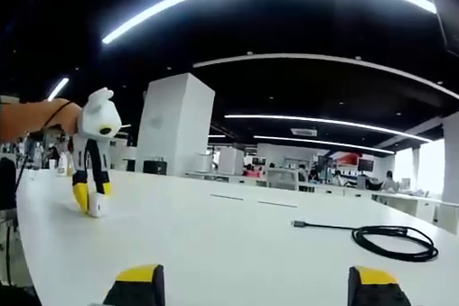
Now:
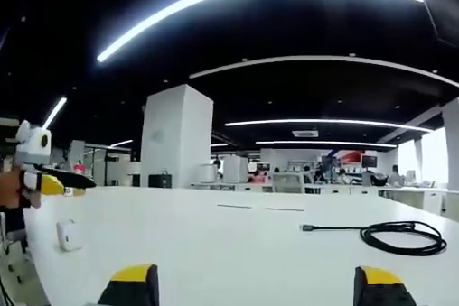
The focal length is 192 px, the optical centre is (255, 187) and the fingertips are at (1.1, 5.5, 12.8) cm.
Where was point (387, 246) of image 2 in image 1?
[379, 248]
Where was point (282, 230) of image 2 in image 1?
[275, 225]
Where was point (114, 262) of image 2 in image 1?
[112, 251]
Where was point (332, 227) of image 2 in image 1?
[325, 226]
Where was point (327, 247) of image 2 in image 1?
[318, 245]
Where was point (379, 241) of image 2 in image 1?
[372, 243]
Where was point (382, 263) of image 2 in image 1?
[373, 265]
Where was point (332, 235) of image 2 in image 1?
[324, 233]
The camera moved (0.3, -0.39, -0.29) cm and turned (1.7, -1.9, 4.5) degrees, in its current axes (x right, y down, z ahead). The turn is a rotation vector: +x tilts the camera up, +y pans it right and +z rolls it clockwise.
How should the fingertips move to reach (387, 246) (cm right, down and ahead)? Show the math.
Match in image 1: (379, 248)
Lens distortion: too large to triangulate
Depth by eye ≈ 21.4 cm
Right of the camera ≈ 18.5 cm
Down from the camera ≈ 8.3 cm
Offset = (right, down, depth) - fingertips = (18.5, 8.3, 21.4) - (1.1, 5.5, 12.8) = (17.4, 2.8, 8.6) cm
Between the fingers? no
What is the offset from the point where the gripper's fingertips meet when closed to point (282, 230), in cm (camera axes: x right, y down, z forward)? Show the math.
Match in image 1: (275, 225)
Lens distortion: small
Without the rotation = (275, 225) rotated by (-1.7, 1.9, -4.5) degrees = (285, 229)
Shift in x = 285 - 282 = 3 px, too small to triangulate
Depth by eye ≈ 35.6 cm
Right of the camera ≈ 5.1 cm
Down from the camera ≈ 8.3 cm
Offset = (right, down, depth) - fingertips = (5.1, 8.3, 35.6) - (1.1, 5.5, 12.8) = (4.0, 2.8, 22.8) cm
Between the fingers? no
